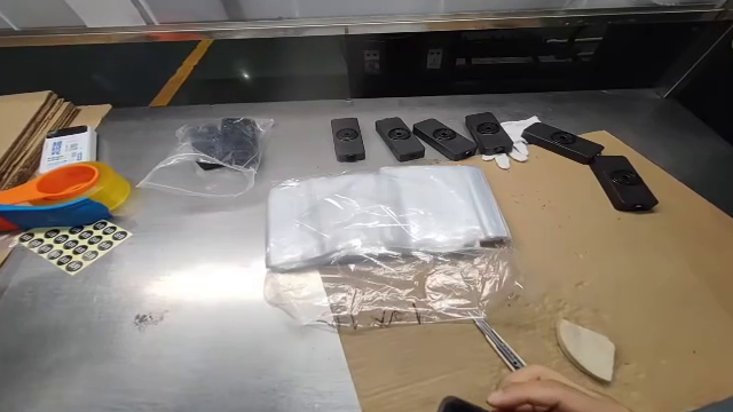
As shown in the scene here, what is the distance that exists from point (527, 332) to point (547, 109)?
0.516m

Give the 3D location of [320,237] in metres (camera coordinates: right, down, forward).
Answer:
(-0.057, 0.051, 0.454)

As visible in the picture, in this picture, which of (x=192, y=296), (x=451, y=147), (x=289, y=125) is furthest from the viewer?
(x=289, y=125)

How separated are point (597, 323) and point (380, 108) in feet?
1.745

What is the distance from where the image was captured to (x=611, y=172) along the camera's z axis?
0.516 metres

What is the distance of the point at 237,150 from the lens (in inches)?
20.94

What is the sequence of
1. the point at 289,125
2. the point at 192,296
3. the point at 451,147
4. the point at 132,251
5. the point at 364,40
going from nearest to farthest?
1. the point at 192,296
2. the point at 132,251
3. the point at 451,147
4. the point at 289,125
5. the point at 364,40

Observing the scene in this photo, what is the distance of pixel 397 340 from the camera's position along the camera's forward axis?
394mm

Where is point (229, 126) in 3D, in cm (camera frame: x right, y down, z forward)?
(-22.2, -17.2, 58.4)

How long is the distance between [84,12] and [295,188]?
1.506 feet

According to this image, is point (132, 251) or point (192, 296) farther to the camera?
point (132, 251)

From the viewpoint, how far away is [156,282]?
458 mm

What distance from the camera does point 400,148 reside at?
573mm

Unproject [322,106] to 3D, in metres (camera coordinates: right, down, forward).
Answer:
(-0.083, -0.249, 0.671)

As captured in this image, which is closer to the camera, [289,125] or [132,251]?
[132,251]

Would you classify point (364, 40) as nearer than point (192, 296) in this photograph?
No

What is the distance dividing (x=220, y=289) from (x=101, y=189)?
273 millimetres

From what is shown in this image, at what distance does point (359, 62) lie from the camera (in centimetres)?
88.0

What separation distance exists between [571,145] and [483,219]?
25.1 centimetres

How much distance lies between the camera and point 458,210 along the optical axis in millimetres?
463

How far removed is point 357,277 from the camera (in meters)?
0.439

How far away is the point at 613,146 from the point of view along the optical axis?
54.9 centimetres

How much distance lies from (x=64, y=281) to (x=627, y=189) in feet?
2.484
